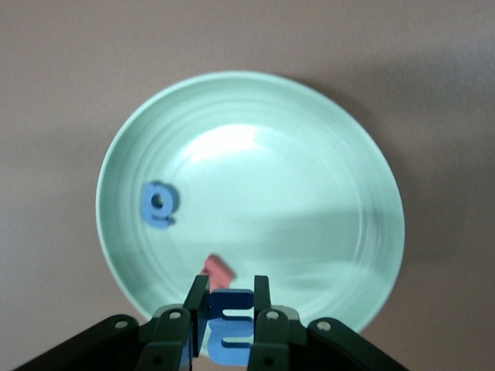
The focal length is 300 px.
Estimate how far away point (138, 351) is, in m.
0.106
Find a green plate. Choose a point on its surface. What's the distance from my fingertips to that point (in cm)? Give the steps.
Where the fingertips would meet: pixel (231, 302), depth ≈ 16.4 cm
Green plate: pixel (286, 187), depth ≈ 19.7 cm
Forward = object depth - fingertip depth = 19.7 - 16.4 = 3.3 cm
Right of the fingertips ≈ 3.4 cm
Down from the fingertips ≈ -6.3 cm
Distance = sqrt(forward^2 + right^2 + down^2) = sqrt(3.3^2 + 3.4^2 + (-6.3)^2) = 7.9 cm
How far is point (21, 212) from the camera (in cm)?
25.4
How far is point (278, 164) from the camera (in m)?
0.194
